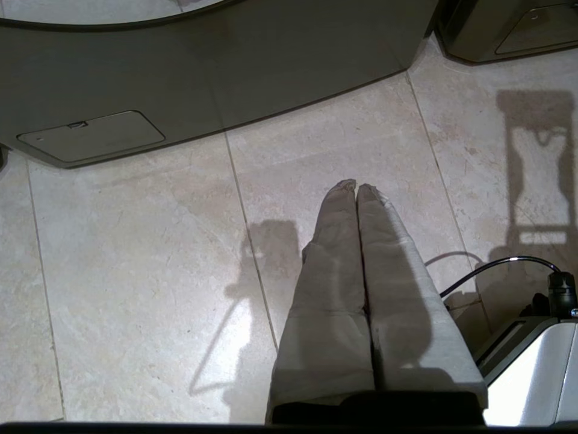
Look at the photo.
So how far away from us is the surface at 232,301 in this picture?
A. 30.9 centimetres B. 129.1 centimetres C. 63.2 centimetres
C.

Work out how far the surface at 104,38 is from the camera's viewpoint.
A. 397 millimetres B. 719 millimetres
A.

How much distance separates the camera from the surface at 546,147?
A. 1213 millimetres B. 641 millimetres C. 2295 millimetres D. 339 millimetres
B.

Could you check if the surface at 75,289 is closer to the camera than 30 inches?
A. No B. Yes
B.

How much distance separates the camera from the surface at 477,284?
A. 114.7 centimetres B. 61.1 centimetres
B.

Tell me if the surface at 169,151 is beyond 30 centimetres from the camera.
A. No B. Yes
B.

